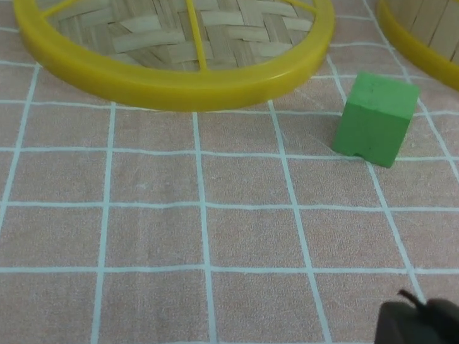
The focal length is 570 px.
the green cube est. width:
3.5cm.
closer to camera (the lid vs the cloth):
The cloth.
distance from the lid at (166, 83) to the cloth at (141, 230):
10.0cm.
